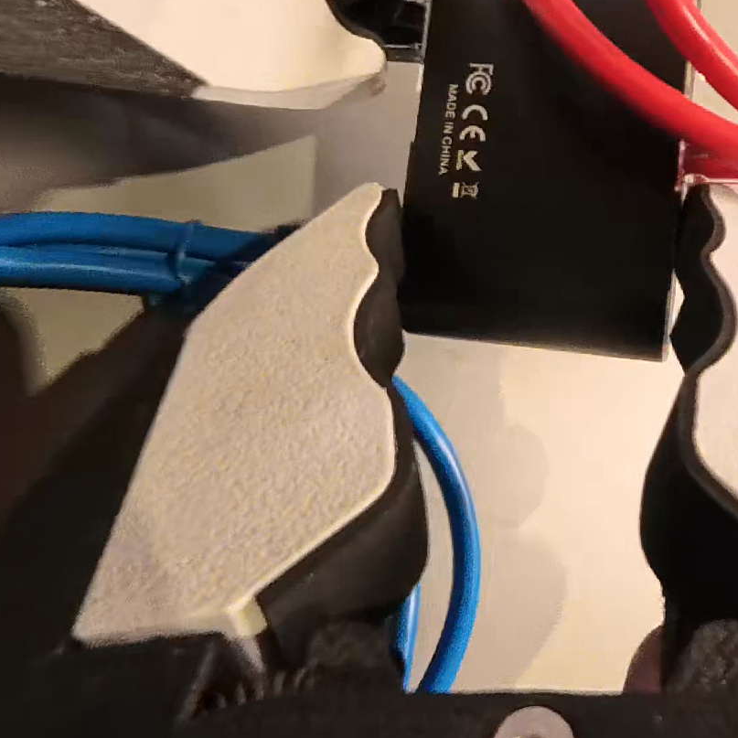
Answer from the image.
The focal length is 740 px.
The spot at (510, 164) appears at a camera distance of 123 mm.
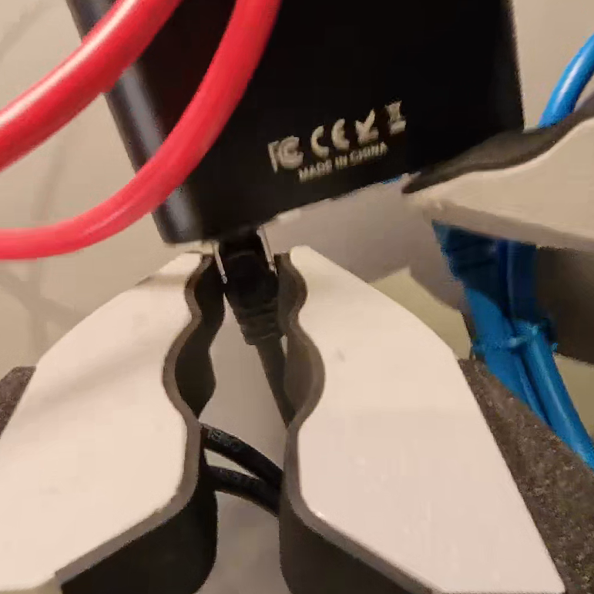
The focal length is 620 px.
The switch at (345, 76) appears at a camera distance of 108 mm.
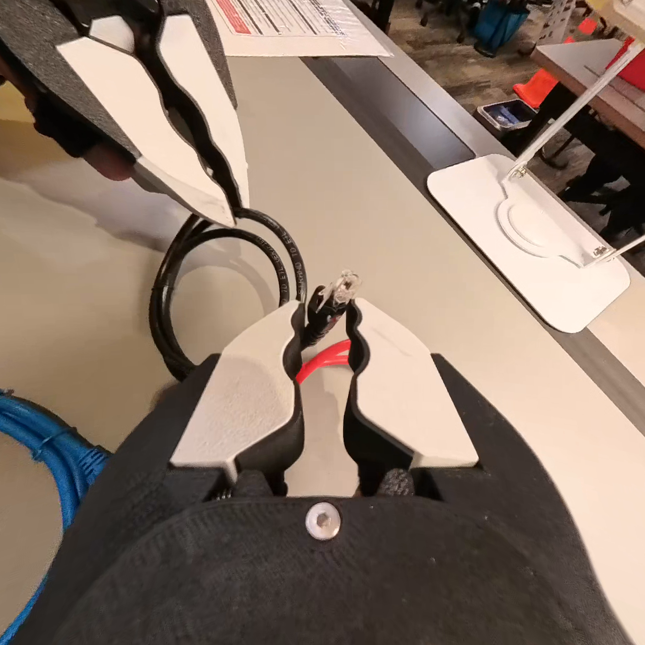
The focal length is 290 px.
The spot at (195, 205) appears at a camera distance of 158 mm.
